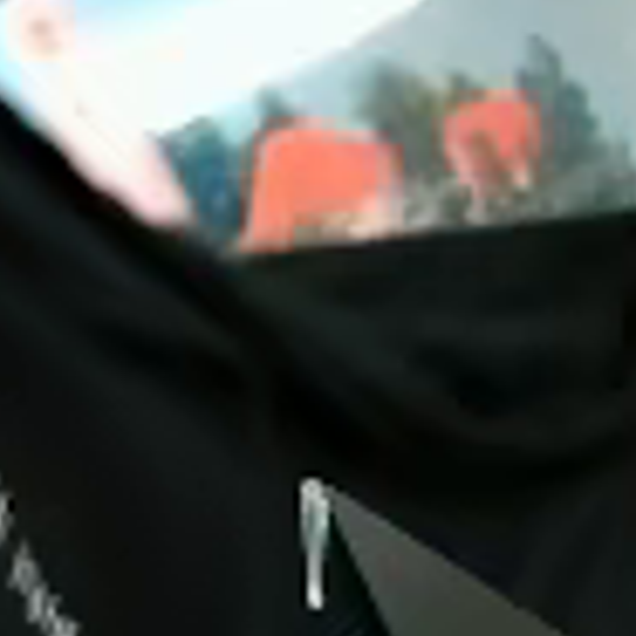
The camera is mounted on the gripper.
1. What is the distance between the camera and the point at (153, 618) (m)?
0.48 m.
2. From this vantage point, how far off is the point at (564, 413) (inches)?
26 in.
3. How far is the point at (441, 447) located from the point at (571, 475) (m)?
0.08 m.
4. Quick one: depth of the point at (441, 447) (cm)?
59 cm.
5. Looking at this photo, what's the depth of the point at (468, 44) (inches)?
28 in.
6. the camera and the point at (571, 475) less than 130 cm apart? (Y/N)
Y.
